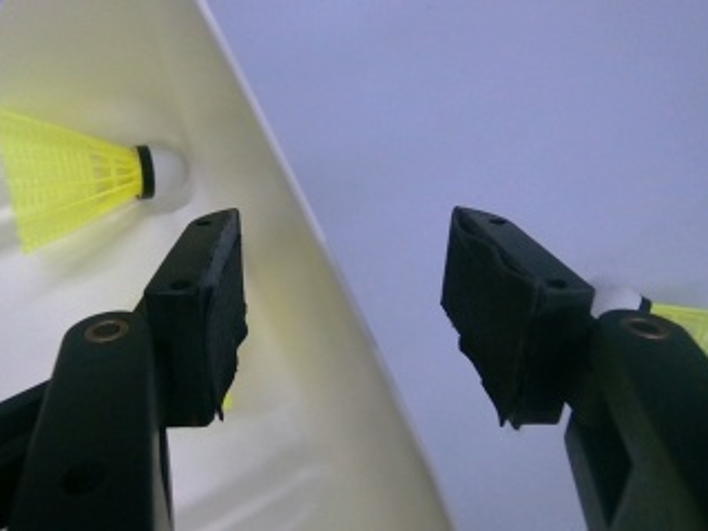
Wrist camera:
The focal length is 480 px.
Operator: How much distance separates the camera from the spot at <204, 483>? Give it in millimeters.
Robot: about 226 mm
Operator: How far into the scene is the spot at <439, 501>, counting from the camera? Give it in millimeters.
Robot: about 257 mm
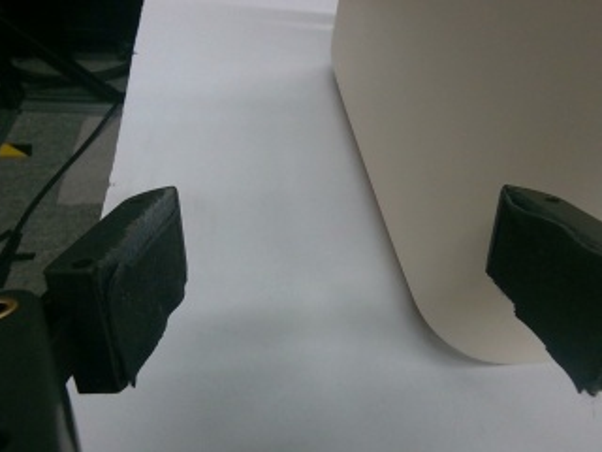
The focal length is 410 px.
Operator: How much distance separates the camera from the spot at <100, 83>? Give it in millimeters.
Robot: about 1223 mm
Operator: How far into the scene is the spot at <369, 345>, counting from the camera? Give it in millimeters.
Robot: about 164 mm
